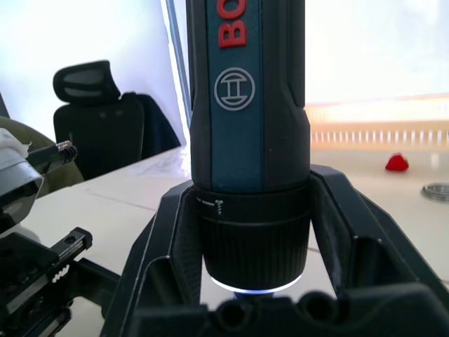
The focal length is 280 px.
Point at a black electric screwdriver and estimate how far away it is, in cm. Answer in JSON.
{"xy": [250, 129], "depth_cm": 7.5}
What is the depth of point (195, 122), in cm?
7.9
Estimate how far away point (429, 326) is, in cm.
4.5
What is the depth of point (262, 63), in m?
0.07
